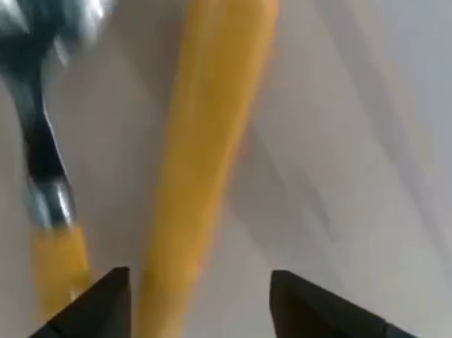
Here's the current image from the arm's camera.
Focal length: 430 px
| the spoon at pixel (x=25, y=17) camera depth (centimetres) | 8.7 |
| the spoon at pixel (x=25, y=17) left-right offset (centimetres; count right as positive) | -4.0 |
